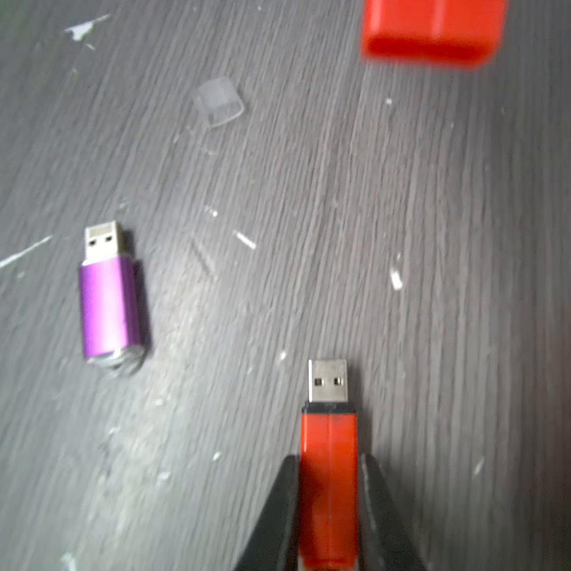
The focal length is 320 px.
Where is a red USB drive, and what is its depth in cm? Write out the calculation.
Location: (328, 520)
Endpoints: (300, 464), (357, 464)
Apparent size = 357 - 300 = 57 px
Real size ≈ 1.6 cm
Distance from the camera = focal length * real size / apparent size = 320 * 1.6 / 57 = 9.0 cm
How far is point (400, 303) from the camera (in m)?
0.113
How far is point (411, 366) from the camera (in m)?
0.107
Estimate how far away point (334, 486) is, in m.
0.089
